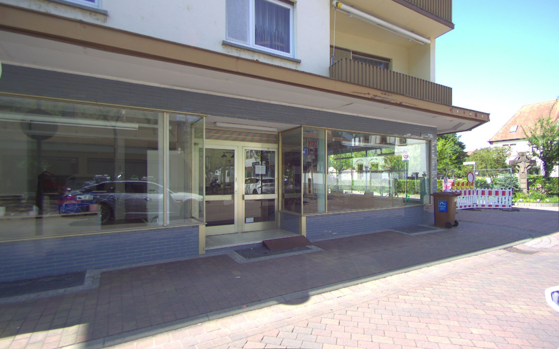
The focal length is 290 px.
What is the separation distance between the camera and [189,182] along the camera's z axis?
6415 mm

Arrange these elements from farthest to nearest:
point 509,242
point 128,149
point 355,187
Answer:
point 355,187 > point 128,149 > point 509,242

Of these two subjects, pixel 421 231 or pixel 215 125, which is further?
pixel 421 231

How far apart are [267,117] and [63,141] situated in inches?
364

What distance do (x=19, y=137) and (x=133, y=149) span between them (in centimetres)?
445

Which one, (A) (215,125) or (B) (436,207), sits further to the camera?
(B) (436,207)

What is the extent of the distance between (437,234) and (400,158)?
17.1 metres

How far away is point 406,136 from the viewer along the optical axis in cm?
909

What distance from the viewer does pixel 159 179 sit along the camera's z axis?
5.28 metres

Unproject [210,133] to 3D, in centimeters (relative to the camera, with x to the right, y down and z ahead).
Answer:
(-171, -99, 686)

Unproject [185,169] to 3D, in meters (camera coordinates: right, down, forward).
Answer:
(-2.22, -0.17, 6.63)

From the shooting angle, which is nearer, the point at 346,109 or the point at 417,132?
the point at 346,109

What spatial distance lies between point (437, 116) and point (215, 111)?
21.3ft

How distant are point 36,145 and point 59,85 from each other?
327 inches

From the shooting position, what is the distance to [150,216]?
19.9 ft

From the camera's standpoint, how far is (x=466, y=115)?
8085 millimetres

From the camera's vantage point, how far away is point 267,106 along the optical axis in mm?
6441

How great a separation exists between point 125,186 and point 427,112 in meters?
11.1

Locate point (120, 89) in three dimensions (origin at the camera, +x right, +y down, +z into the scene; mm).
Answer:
(-2751, -1429, 4901)

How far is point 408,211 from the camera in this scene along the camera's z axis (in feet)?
29.5

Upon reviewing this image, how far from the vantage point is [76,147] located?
11.2 meters

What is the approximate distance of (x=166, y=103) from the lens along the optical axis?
5.33 metres

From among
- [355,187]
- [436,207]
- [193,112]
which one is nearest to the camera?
[193,112]
